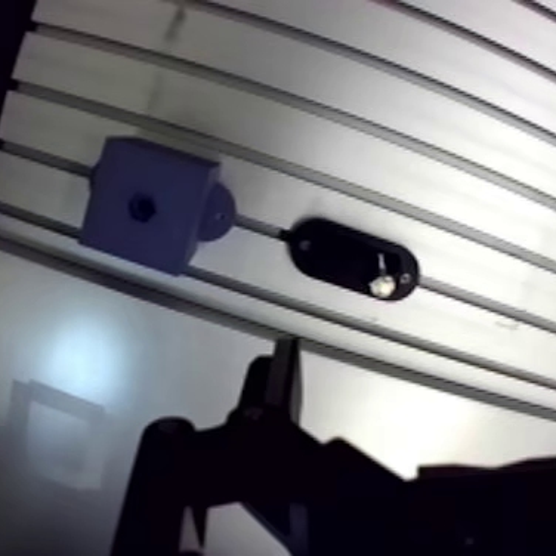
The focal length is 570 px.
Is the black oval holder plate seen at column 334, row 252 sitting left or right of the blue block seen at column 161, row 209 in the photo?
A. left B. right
B
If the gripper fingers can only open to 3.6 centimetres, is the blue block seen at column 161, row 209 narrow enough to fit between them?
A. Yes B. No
B
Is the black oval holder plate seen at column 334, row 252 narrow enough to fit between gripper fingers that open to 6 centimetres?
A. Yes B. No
A
